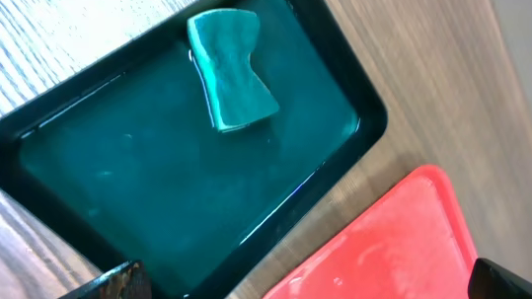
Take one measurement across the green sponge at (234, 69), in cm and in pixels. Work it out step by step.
Real span ≈ 8.7 cm
Opposite edges: (218, 10), (250, 123)
Span in the image = √((250 - 218)² + (123 - 10)²) = 117 px
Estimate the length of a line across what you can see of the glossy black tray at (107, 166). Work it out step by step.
Real span ≈ 26.9 cm
Opposite edges: (66, 239), (358, 64)
Span in the image = √((358 - 66)² + (239 - 64)²) = 340 px
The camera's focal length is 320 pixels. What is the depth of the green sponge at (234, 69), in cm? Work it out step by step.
Depth = focal length · real span / span in the image = 320 · 8.7 / 117 = 23.8 cm
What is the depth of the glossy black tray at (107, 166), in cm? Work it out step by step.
Depth = focal length · real span / span in the image = 320 · 26.9 / 340 = 25.3 cm
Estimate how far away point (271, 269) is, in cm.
31.1
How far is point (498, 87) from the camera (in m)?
0.478
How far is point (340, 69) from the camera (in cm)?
32.2
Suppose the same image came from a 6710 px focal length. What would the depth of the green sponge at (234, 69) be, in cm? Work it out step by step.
Depth = focal length · real span / span in the image = 6710 · 8.7 / 117 = 498.9 cm
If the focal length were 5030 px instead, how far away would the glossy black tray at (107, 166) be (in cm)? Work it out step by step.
Depth = focal length · real span / span in the image = 5030 · 26.9 / 340 = 398.0 cm
